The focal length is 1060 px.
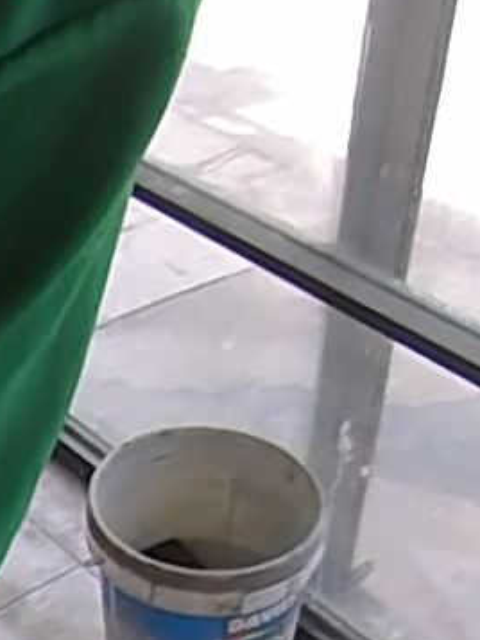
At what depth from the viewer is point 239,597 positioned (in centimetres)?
125.6

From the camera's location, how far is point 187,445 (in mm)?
1585

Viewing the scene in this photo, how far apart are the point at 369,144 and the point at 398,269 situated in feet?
0.519

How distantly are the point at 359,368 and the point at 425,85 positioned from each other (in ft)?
1.224

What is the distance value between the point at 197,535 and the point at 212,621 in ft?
1.128

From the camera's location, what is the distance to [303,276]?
1.334 m

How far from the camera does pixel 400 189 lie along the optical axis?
4.319ft

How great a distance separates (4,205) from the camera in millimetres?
210

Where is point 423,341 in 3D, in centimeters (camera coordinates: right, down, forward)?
(21.3, 2.6, 121.9)

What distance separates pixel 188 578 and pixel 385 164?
554 millimetres

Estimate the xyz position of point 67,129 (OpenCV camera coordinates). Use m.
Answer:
(-0.032, -0.035, 0.204)

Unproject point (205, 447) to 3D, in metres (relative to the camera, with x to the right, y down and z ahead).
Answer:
(-0.051, 0.190, 1.563)

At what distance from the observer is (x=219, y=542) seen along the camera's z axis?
163.5 centimetres

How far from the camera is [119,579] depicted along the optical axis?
4.296 ft

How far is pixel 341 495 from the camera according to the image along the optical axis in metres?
1.510

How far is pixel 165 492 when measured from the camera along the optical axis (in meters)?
1.635
